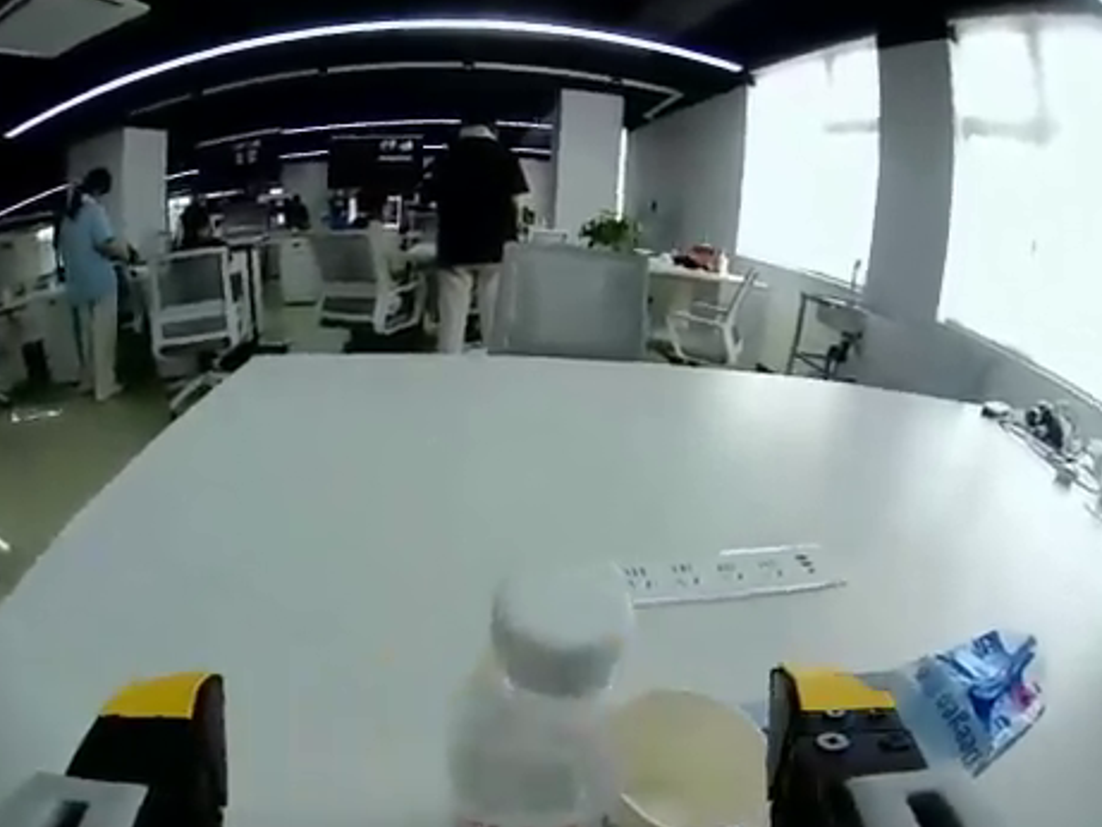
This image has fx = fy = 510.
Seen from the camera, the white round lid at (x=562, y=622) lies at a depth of 10.1 centimeters.
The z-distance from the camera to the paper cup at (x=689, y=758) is 17.2 centimeters.
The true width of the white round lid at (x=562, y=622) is 3.0 centimeters.
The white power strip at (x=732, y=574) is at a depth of 37.7 centimeters.
